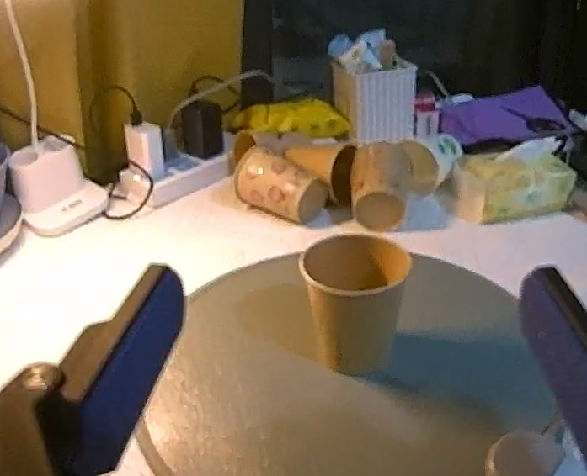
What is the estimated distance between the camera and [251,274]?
18.86 inches

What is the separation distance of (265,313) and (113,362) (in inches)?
13.37

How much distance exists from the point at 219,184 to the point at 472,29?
2.764 ft

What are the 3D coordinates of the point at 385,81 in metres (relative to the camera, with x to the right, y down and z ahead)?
(0.126, -0.215, 0.678)

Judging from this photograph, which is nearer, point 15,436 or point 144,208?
point 15,436

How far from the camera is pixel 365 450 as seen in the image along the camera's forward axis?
11.99 inches

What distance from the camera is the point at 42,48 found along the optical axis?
0.504m

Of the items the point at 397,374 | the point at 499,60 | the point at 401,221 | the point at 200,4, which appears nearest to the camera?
the point at 397,374

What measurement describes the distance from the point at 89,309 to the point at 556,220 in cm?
48.6

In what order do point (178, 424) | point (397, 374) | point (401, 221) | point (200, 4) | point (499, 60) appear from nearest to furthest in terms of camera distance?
point (178, 424)
point (397, 374)
point (401, 221)
point (200, 4)
point (499, 60)

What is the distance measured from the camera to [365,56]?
685 mm

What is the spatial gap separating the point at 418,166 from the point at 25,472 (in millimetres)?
554

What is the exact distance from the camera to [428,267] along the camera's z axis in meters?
0.473

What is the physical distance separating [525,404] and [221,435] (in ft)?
0.665

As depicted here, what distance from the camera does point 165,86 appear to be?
2.049 feet

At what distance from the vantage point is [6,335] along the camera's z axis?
1.275 ft

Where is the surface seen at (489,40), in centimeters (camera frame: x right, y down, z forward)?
(51.1, -50.5, 120.4)

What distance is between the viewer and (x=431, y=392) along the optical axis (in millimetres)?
340

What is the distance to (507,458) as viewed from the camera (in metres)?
0.274

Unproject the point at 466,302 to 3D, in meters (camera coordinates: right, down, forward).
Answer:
(0.145, 0.058, 0.422)

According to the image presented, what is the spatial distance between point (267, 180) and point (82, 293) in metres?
0.227

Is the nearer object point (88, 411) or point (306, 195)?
point (88, 411)

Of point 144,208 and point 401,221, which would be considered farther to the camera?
point 144,208
